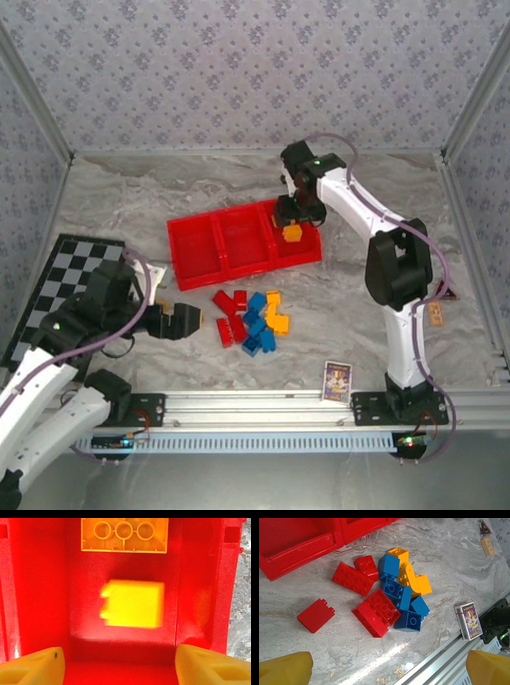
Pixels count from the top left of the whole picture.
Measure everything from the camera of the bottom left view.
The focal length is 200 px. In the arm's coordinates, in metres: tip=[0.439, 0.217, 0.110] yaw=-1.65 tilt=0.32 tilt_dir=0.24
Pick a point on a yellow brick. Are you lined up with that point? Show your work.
Yellow brick: at (132, 604)
Going straight down, the gripper lands at: (127, 617)
Gap right in the picture ~ 0.004 m
Gap up in the picture ~ 0.009 m
Picture right, in the arm's axes = (cos(yaw), sin(yaw)) = (cos(-1.65), sin(-1.65)) = (-0.079, -0.997)
Picture up, in the arm's axes = (-sin(yaw), cos(yaw)) = (0.997, -0.079)
Move = gap right * picture right + gap up * picture up = 0.004 * (-0.079, -0.997) + 0.009 * (0.997, -0.079) = (0.009, -0.005) m
New position = tip + move = (0.439, 0.217) + (0.009, -0.005) = (0.448, 0.212) m
Length of the move = sqrt(0.009**2 + (-0.005)**2) = 0.010 m
Lined up (within 0.02 m)? 0.010 < 0.02, so yes
